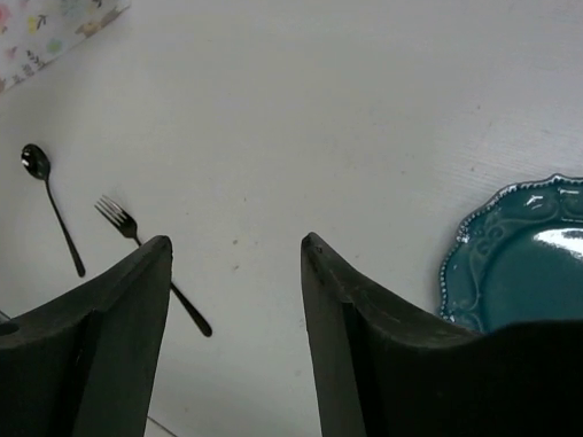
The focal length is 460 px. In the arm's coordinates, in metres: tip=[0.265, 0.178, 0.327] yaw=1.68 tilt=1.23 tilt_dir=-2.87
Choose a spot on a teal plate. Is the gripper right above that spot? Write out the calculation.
Teal plate: at (533, 257)
Where the gripper would land: (383, 298)
Error right in the picture ≈ 0.124 m
Error up in the picture ≈ 0.027 m
Picture right, in the arm's axes = (cos(yaw), sin(yaw)) = (cos(1.68), sin(1.68)) = (-0.109, 0.994)
Picture up, in the arm's axes = (-sin(yaw), cos(yaw)) = (-0.994, -0.109)
Move = error right × picture right + error up × picture up = 0.124 × (-0.109, 0.994) + 0.027 × (-0.994, -0.109) = (-0.040, 0.120) m
New position = tip + move = (0.265, 0.178) + (-0.040, 0.120) = (0.225, 0.298) m
Length of the move = √((-0.040)² + 0.120²) = 0.126 m
Lined up (within 0.02 m)? 0.126 ≥ 0.02, so no
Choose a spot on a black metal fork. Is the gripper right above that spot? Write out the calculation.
Black metal fork: at (109, 209)
Where the gripper would land: (383, 298)
Error right in the picture ≈ -0.316 m
Error up in the picture ≈ 0.118 m
Picture right, in the arm's axes = (cos(yaw), sin(yaw)) = (cos(1.68), sin(1.68)) = (-0.109, 0.994)
Picture up, in the arm's axes = (-sin(yaw), cos(yaw)) = (-0.994, -0.109)
Move = error right × picture right + error up × picture up = -0.316 × (-0.109, 0.994) + 0.118 × (-0.994, -0.109) = (-0.083, -0.327) m
New position = tip + move = (0.265, 0.178) + (-0.083, -0.327) = (0.182, -0.149) m
Length of the move = √((-0.083)² + (-0.327)²) = 0.337 m
Lined up (within 0.02 m)? 0.337 ≥ 0.02, so no
